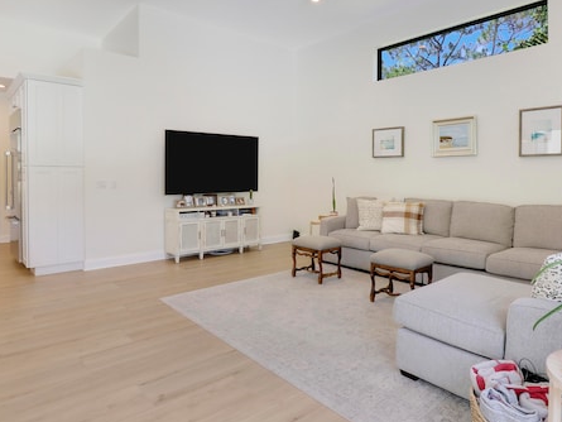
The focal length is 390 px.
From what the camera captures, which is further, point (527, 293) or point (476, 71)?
point (476, 71)

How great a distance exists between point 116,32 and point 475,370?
6.39 meters

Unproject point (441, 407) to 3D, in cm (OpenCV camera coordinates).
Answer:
(85, 104, 208)

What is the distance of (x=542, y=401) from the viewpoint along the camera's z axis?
5.20 ft

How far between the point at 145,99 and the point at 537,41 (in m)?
4.85

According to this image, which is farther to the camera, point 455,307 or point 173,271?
point 173,271

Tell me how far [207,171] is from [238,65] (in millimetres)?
1864

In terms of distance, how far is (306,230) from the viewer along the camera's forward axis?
7103 millimetres

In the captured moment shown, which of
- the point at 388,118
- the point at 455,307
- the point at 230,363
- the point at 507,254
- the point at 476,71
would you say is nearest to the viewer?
the point at 455,307

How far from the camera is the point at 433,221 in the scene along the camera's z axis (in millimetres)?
4789

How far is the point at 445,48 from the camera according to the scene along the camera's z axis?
4927mm

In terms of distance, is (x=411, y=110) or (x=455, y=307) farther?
(x=411, y=110)

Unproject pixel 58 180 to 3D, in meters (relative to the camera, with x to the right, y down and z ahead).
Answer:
(-2.71, -0.39, 4.88)

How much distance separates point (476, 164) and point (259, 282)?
2.95 metres

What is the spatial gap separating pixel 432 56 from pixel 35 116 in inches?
197

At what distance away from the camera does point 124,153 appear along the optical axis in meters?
5.30

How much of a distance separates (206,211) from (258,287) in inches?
74.7

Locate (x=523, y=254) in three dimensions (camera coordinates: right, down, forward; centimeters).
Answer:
(228, 41, 359)

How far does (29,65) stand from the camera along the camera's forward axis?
19.2 feet

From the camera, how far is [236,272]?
497 cm

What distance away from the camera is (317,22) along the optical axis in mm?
5734

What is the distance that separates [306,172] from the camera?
22.9 ft

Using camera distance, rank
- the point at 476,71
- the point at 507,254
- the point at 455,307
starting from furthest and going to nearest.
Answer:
1. the point at 476,71
2. the point at 507,254
3. the point at 455,307
